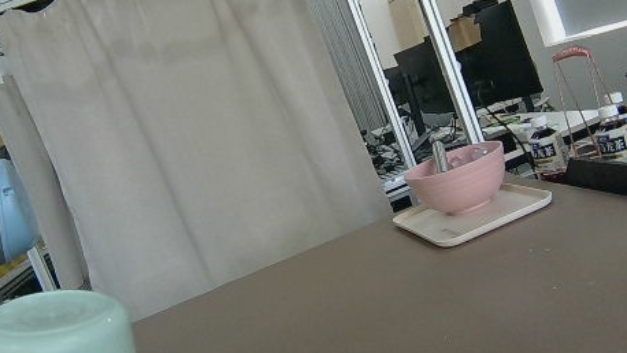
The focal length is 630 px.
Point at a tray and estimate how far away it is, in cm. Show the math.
Location: (515, 201)
Opposite edges: (410, 232), (551, 196)
Apparent size = sqrt((551 - 410)^2 + (232 - 196)^2) = 146 px
Actual size ≈ 25.4 cm
Depth = focal length * actual size / apparent size = 630 * 25.4 / 146 = 109.6 cm
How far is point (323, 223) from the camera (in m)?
1.95
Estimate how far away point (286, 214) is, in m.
1.94
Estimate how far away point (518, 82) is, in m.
2.10
